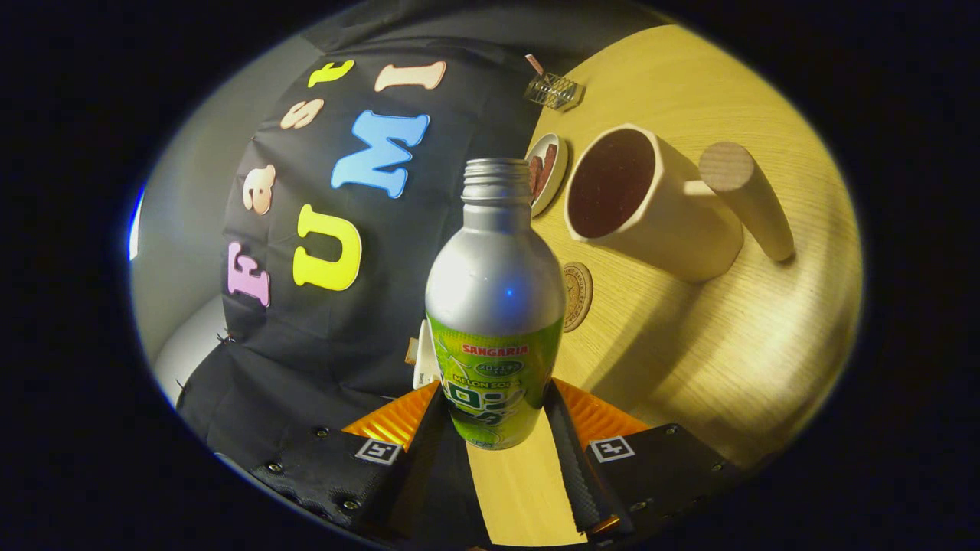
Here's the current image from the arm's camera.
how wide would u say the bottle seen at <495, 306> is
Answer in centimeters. Around 5.5 centimeters.
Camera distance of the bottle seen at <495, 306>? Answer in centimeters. Around 8.4 centimeters.
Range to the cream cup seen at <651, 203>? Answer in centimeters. Around 8.4 centimeters.
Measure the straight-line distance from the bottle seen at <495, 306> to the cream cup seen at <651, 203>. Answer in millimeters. Around 79 millimeters.
